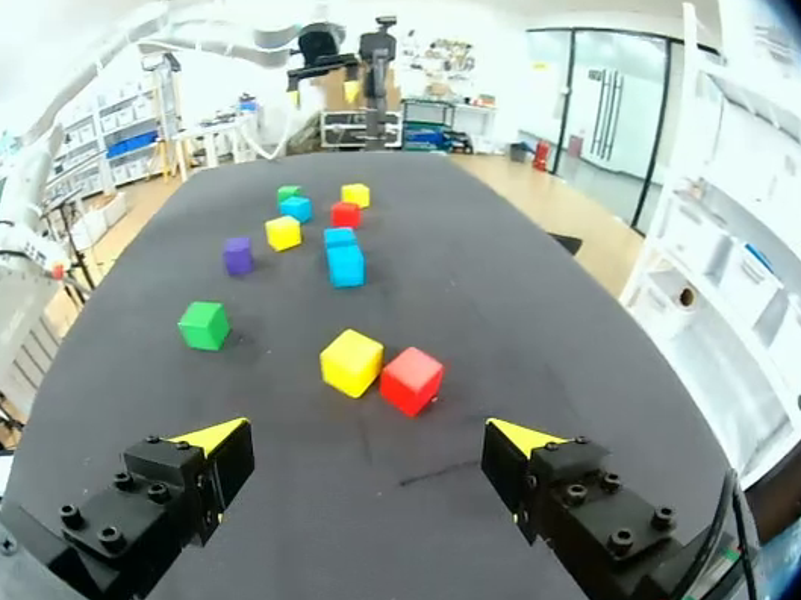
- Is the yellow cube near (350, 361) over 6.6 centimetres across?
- no
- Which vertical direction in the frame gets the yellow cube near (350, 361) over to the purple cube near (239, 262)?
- up
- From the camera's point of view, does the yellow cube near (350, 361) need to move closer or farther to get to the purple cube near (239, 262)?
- farther
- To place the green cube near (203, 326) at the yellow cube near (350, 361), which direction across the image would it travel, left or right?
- right
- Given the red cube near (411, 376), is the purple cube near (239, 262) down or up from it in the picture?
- up
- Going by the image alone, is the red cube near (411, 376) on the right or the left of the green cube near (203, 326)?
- right
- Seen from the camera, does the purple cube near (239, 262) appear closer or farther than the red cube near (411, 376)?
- farther
